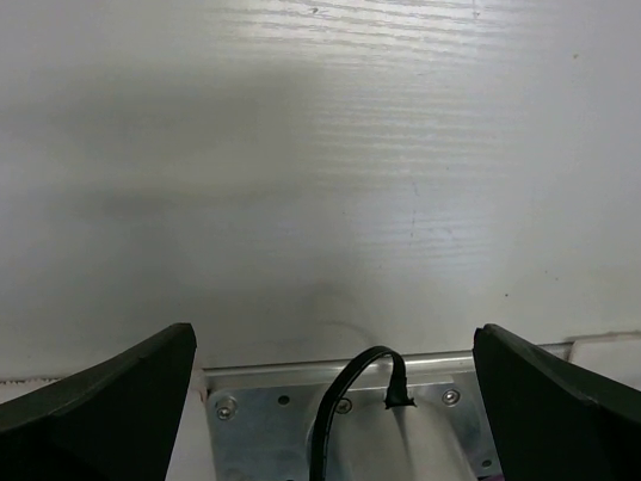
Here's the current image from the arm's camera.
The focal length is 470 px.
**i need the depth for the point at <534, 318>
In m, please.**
0.252 m or so.

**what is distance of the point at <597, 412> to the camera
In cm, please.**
Estimated at 7.5 cm.

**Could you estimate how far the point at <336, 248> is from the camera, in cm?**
23.0 cm from the camera.

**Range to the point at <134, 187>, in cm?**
21.3 cm, roughly.

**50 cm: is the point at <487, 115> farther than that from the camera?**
No.

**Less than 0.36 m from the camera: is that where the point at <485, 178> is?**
Yes.

